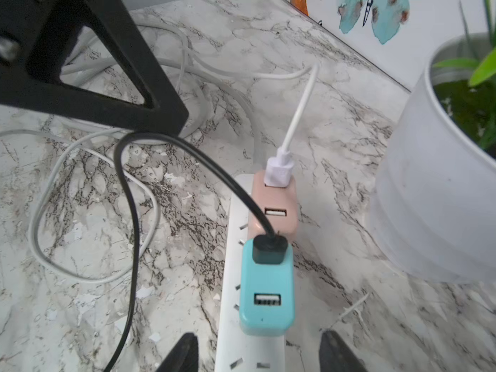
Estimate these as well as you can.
- the plug near 276,200 left or right of hand: right
- the potted plant near 481,197 left or right of hand: right
- the teal charger near 266,290 alignment move from the gripper axis: 0.5 centimetres to the right, then 0.9 centimetres up
- the plug near 276,200 depth value: 13.2 centimetres
- TCP to the teal charger near 266,290 along tool axis: 2.0 centimetres
- forward gap from the jaw tips along the gripper's pointing direction to the potted plant near 481,197: 3.1 centimetres
